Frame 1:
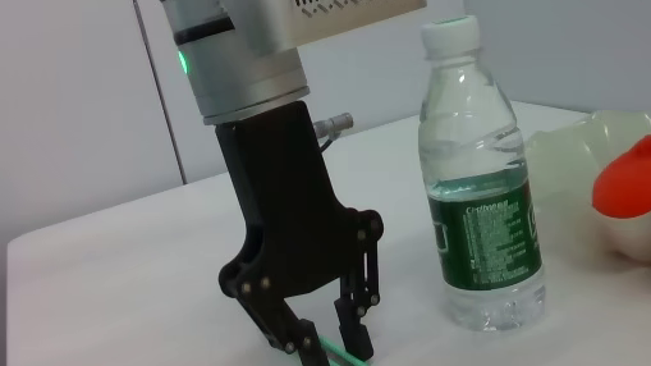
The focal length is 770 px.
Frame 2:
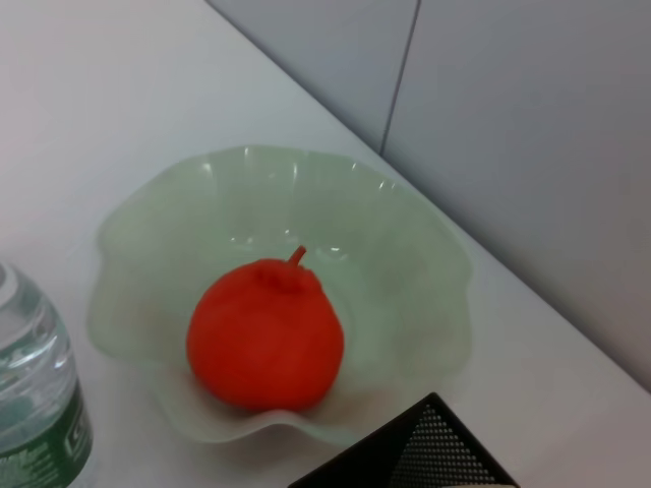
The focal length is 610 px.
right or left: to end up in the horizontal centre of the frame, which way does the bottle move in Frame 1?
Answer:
Left
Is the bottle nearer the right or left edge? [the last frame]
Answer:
Left
